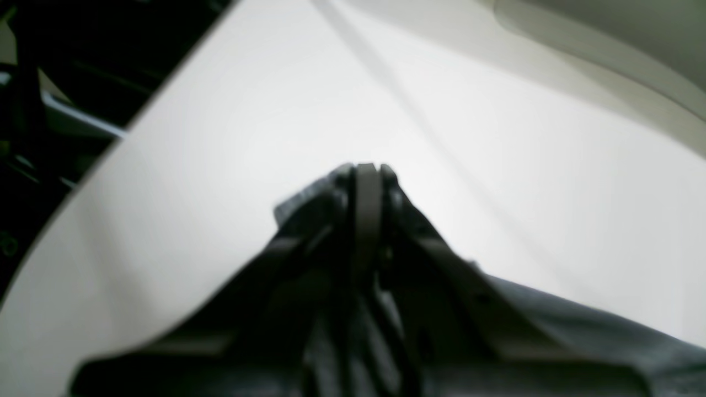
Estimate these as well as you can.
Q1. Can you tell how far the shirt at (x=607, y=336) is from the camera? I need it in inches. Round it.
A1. 9 inches, roughly.

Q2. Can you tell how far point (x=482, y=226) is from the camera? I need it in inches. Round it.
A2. 10 inches, roughly.

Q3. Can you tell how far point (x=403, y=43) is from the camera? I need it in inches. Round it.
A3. 13 inches, roughly.

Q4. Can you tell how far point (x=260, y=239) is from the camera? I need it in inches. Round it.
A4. 9 inches, roughly.

